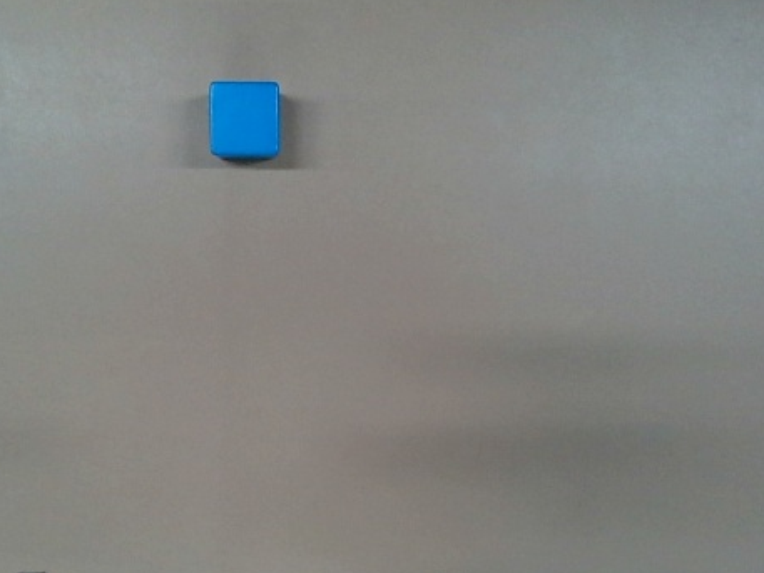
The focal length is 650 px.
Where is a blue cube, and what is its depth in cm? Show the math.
Pixel: (243, 106)
Edges: (244, 82), (244, 159)
Size in pixels = 159 - 82 = 77 px
True size ≈ 5.2 cm
Depth = focal length × true size / size in pixels = 650 × 5.2 / 77 = 43.9 cm
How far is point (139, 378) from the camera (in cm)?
55.7
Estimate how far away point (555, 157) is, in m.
0.51
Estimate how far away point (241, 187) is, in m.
0.52
